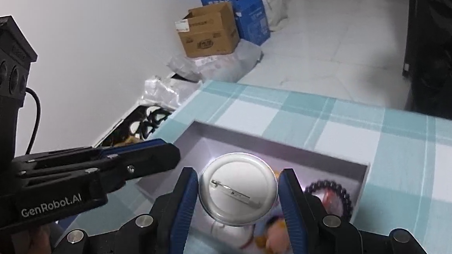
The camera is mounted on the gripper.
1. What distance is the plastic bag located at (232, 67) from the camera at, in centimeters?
114.0
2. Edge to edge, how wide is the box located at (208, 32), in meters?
0.292
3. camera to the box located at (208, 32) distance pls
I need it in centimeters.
111.6
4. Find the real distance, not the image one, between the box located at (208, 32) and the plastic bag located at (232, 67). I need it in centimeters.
21.1
